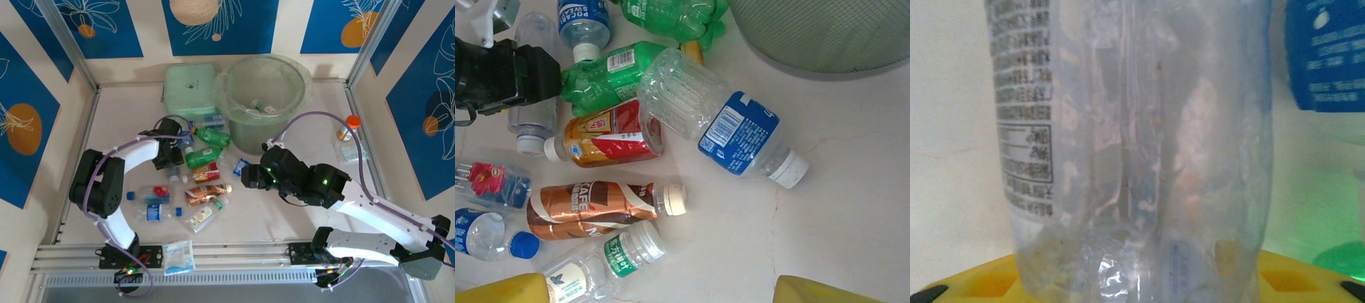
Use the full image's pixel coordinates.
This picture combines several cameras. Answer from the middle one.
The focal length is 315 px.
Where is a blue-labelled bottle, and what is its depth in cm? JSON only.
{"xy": [583, 11], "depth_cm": 35.7}
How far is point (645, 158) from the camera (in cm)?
33.0
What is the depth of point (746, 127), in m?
0.252
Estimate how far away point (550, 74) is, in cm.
33.4
